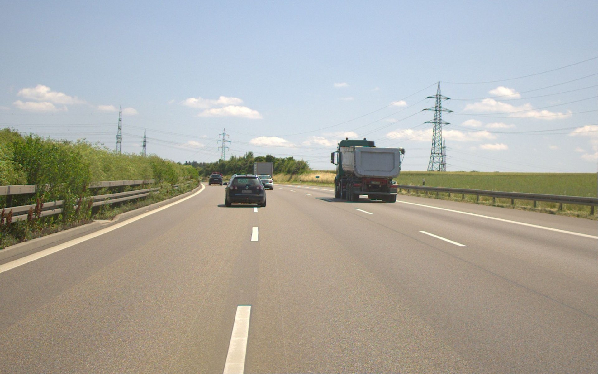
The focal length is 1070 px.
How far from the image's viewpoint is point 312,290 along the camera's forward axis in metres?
14.3

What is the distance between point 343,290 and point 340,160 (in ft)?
176

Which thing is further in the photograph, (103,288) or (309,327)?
(103,288)

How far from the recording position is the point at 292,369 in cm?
852

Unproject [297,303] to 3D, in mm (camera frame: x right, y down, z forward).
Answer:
(9, 1433, 12816)

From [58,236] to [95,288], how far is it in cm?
903

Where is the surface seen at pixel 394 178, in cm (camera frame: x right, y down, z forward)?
(526, -27, 5762)

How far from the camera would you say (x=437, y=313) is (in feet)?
39.4

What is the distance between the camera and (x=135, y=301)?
12942mm

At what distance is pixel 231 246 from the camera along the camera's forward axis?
74.5 ft

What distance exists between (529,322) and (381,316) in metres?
1.59

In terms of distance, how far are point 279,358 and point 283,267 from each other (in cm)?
870

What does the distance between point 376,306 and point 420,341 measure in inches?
101

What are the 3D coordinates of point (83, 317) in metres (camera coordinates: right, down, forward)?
(-2.31, 1.45, 11.55)

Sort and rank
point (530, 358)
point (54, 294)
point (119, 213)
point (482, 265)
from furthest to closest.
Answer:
point (119, 213)
point (482, 265)
point (54, 294)
point (530, 358)

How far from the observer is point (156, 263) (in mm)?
18452

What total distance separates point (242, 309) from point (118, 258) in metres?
7.34

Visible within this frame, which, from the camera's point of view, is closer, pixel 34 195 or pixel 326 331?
pixel 326 331

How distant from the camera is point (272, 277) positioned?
1599 cm

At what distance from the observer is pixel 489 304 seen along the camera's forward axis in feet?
42.5

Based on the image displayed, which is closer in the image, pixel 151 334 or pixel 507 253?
pixel 151 334

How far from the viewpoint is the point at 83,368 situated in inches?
335

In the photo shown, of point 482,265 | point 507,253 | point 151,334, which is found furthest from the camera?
point 507,253
